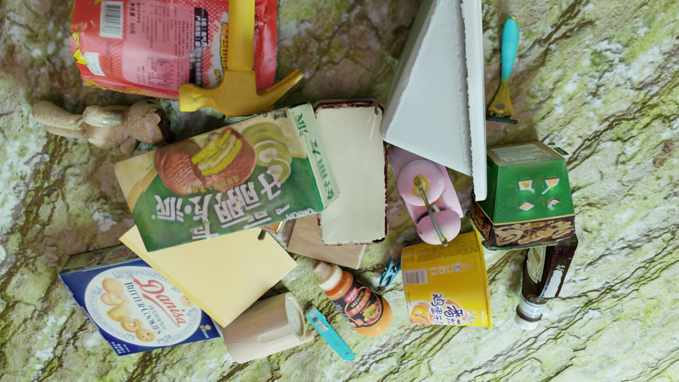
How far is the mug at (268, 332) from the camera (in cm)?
76.2
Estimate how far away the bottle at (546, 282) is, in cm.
71.4
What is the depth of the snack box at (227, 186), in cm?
55.1
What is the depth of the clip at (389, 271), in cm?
74.3
